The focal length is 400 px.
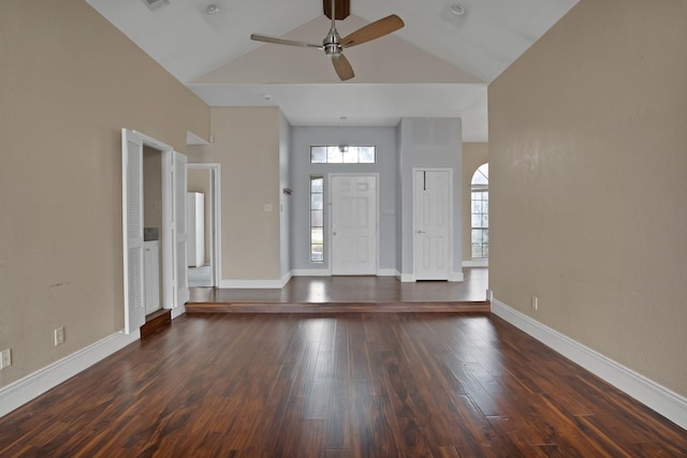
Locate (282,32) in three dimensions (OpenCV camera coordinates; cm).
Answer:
(-74, -240, 492)

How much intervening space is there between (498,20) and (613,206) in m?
2.07

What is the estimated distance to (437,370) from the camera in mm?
3021

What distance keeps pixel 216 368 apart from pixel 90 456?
1203mm

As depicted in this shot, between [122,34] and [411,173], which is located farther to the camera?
[411,173]

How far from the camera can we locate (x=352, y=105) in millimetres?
5961

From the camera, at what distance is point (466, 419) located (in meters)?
2.26

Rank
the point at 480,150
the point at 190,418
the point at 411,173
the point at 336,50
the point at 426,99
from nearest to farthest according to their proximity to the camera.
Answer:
the point at 190,418, the point at 336,50, the point at 426,99, the point at 411,173, the point at 480,150

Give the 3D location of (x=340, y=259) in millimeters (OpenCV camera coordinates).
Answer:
(-50, 562, 7527)

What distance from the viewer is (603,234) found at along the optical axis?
2.89 meters

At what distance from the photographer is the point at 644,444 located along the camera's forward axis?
201 centimetres

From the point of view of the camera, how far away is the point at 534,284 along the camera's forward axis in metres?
3.91

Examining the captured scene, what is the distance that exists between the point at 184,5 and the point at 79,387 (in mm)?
3325

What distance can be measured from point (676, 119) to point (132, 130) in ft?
13.6

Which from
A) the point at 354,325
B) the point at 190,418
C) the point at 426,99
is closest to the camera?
the point at 190,418

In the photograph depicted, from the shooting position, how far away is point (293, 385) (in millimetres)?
2752

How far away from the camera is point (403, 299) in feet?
17.0

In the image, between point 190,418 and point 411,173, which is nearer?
point 190,418

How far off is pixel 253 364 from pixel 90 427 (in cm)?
119

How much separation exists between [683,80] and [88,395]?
4.05 metres

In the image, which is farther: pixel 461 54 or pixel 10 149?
pixel 461 54

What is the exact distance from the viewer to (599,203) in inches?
116

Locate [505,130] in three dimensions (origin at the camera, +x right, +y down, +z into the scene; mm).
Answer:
(1806, -1104, 4500)
